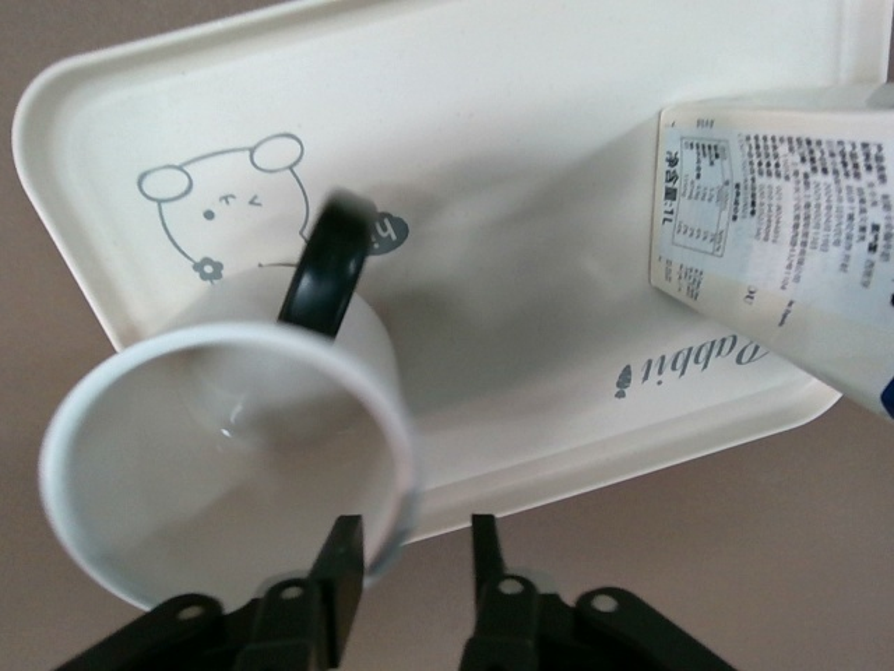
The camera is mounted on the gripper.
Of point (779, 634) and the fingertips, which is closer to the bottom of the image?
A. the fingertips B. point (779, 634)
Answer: B
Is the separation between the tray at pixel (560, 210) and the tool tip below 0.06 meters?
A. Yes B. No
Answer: B
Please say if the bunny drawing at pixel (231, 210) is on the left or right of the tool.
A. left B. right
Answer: A
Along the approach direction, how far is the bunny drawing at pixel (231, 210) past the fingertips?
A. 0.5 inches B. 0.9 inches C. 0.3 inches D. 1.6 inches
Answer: D
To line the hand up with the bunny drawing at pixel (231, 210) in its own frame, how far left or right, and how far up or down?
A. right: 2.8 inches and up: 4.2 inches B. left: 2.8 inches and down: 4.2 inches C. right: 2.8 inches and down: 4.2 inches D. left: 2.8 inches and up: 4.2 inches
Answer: D
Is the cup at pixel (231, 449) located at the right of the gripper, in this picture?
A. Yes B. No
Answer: B
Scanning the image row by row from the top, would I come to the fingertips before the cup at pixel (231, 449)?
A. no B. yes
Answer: A
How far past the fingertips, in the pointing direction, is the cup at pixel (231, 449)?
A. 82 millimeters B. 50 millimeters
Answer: B
